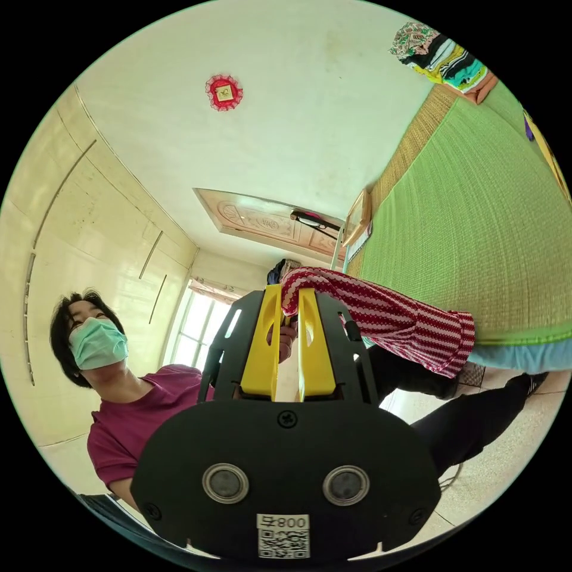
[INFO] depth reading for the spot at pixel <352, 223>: 1.23 m
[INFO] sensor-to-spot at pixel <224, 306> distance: 3.72 m
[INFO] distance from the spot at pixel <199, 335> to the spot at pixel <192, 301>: 0.86 m
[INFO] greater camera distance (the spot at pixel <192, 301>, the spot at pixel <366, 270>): The spot at pixel <192, 301>
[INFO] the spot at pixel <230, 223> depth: 2.38 m
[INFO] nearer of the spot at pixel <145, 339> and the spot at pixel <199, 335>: The spot at pixel <145, 339>
